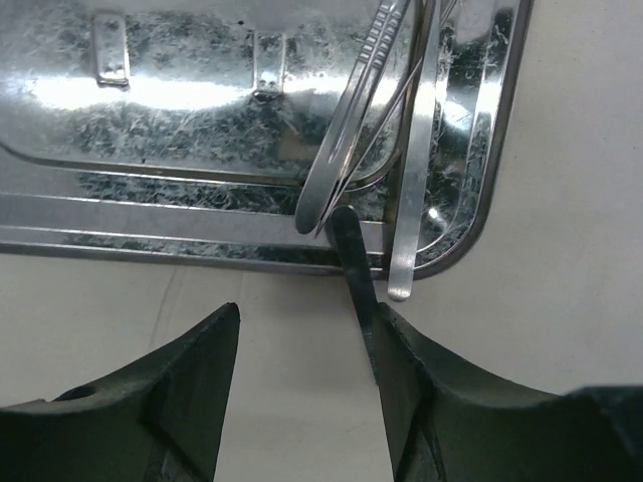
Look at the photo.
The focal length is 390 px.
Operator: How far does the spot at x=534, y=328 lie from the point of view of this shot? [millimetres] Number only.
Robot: 186
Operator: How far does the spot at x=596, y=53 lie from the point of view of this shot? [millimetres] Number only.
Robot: 151
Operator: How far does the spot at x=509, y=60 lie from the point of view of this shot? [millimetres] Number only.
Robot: 147
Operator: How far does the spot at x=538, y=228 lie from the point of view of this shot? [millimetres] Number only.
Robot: 171
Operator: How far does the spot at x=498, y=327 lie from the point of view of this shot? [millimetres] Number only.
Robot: 185
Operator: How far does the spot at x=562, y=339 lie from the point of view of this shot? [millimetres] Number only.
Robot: 188
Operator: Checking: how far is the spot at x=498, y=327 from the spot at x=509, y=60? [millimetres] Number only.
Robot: 116
